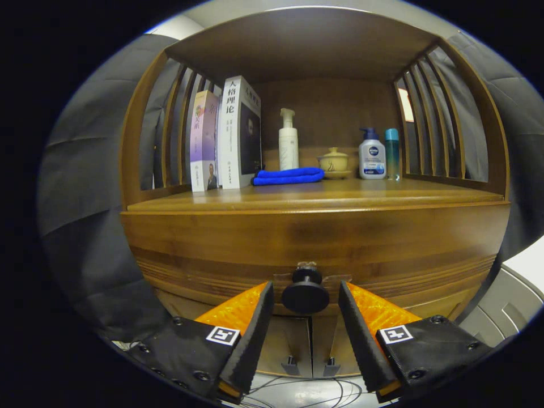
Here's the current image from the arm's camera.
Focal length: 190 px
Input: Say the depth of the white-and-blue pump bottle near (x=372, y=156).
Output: 353 mm
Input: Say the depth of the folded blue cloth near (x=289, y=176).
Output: 345 mm
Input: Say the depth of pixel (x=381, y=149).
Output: 346 mm
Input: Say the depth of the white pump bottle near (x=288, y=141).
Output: 386 mm
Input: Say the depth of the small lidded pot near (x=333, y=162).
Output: 380 mm
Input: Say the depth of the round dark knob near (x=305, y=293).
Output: 125 mm
